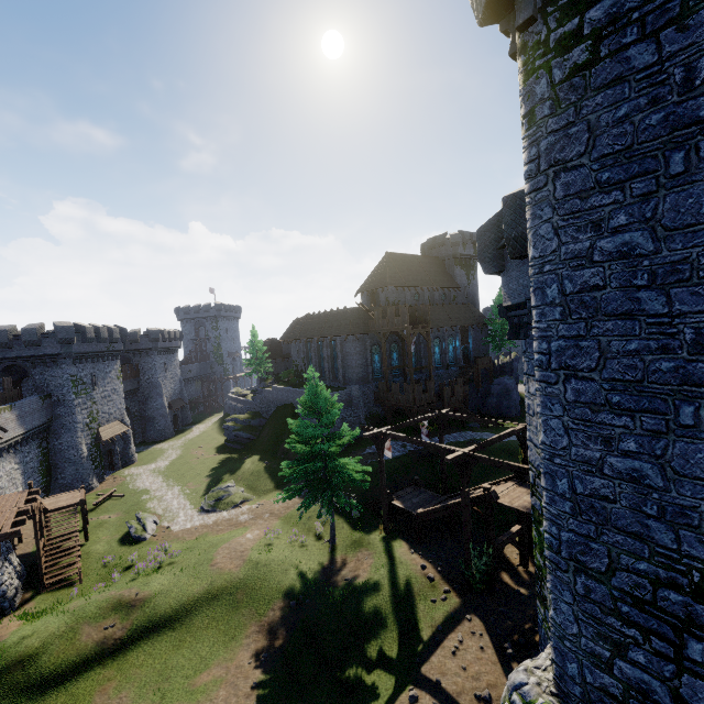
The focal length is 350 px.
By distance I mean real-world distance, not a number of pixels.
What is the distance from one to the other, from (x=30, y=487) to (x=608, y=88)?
29.7 meters

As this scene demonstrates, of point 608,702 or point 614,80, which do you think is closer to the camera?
point 614,80

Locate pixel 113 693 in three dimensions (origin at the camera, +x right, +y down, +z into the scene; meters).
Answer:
(-9.72, 13.93, 14.36)

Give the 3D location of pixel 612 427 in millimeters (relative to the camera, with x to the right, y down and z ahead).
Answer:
(4359, 1263, 5898)

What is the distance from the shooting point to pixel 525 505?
16.6 m

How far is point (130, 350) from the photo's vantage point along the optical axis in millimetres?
54062

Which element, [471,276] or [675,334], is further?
[471,276]

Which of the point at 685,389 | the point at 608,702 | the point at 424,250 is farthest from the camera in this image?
the point at 424,250

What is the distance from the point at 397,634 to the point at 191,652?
9.36 meters

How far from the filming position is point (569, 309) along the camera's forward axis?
6254 millimetres

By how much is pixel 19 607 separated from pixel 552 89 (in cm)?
3144

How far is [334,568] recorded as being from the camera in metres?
19.9

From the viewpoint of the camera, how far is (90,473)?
3656 centimetres

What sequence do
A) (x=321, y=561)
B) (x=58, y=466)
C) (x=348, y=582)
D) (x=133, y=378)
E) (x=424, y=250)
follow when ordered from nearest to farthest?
(x=348, y=582), (x=321, y=561), (x=58, y=466), (x=133, y=378), (x=424, y=250)

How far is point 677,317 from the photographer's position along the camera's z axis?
5.12 meters

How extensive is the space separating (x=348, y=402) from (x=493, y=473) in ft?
51.4

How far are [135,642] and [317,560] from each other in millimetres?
9224

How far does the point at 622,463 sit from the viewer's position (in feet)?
19.1

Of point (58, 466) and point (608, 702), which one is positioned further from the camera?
point (58, 466)

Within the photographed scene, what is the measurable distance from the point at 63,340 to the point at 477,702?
136ft

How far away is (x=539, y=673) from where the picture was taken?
7.59 m

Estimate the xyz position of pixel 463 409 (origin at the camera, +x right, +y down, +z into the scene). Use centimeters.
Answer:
(1271, 657, 4006)

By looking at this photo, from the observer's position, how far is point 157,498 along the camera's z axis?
32.9m
